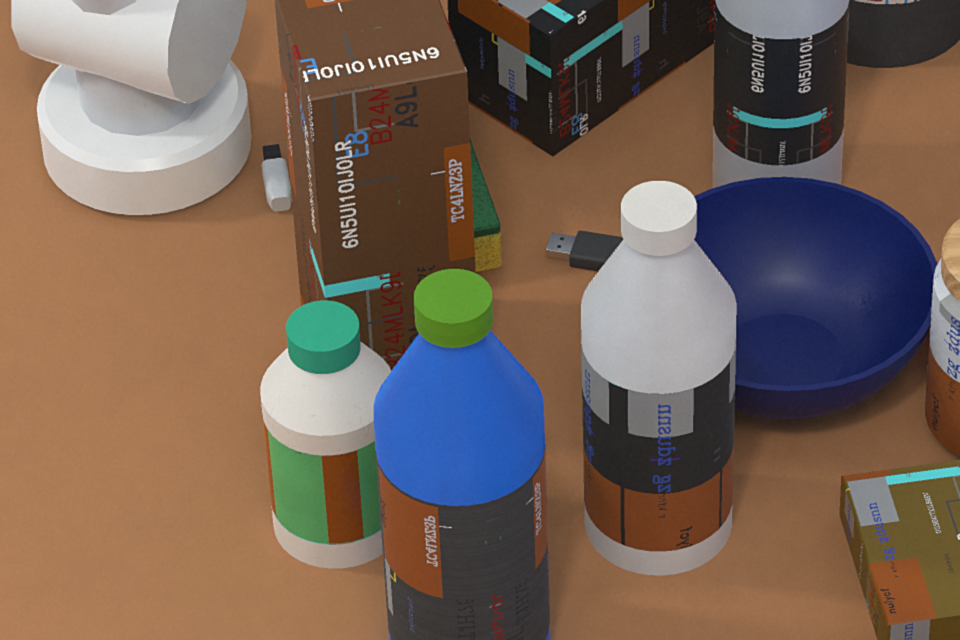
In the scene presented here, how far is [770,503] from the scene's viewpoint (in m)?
1.69

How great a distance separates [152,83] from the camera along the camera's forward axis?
1777 mm

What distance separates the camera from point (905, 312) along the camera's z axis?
1.74 m

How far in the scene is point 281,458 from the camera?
163.4cm

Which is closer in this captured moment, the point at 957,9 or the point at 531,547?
the point at 531,547

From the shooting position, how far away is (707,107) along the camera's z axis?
73.82 inches

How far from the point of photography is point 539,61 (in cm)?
181.7

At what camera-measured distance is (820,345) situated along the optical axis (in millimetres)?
1751

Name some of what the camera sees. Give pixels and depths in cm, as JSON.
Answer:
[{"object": "bottle", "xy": [462, 476], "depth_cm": 151.7}]

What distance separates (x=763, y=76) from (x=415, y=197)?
0.637 feet

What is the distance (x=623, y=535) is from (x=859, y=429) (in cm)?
13.4

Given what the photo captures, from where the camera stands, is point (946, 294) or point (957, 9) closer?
point (946, 294)

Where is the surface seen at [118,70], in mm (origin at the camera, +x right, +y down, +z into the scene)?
(-164, -113, 1781)

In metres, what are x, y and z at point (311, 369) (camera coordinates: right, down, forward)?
(-0.069, 0.020, 1.606)

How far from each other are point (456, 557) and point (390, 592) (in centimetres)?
5.5

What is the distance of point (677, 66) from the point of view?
6.211 feet

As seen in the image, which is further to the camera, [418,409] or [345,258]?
[345,258]

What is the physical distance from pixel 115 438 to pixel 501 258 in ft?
0.66
